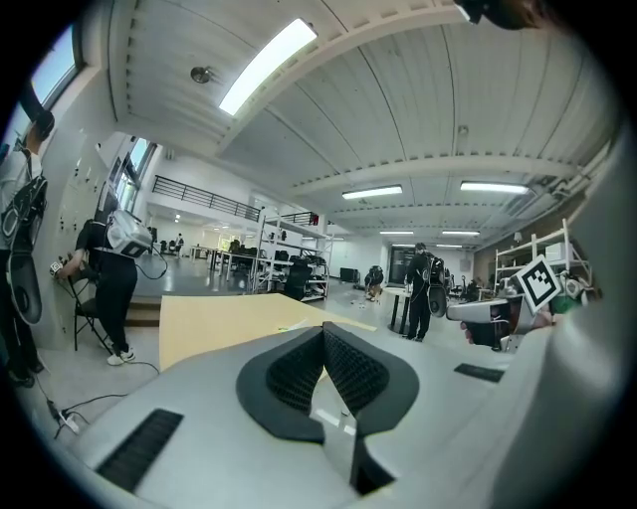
**How far is point column 321, row 248 from me, looking through this camera (feet)? Number only.**
15.0

**Could you tell me how far apart the table at column 214, row 316 and point column 269, row 280 really are (feet)? Number only.**
6.6

**Is the table at column 214, row 316 or point column 334, row 125 the nearer one?**
table at column 214, row 316

**I'm trying to figure out if point column 454, row 228 or point column 395, row 319 is closer to the camera. Which?**
point column 395, row 319

**Distance from camera: which is greater, point column 406, row 141 or point column 269, row 280?**
point column 269, row 280

